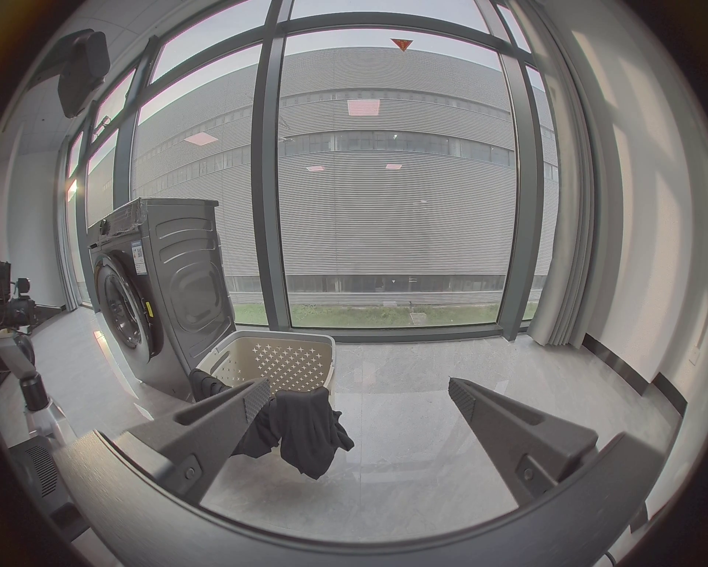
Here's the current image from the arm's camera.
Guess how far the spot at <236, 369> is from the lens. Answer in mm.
Roughly 574 mm from the viewpoint.
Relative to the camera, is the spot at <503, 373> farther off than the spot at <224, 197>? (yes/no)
No.
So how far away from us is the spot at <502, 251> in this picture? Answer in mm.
The depth is 1015 mm.
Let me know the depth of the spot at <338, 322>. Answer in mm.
That's 1189 mm.
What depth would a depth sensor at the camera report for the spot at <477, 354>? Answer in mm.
953 mm.
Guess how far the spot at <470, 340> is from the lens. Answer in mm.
About 1088 mm.
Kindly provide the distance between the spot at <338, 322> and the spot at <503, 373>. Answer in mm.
approx 983 mm
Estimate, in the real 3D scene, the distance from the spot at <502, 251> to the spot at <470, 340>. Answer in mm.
My estimate is 600 mm.
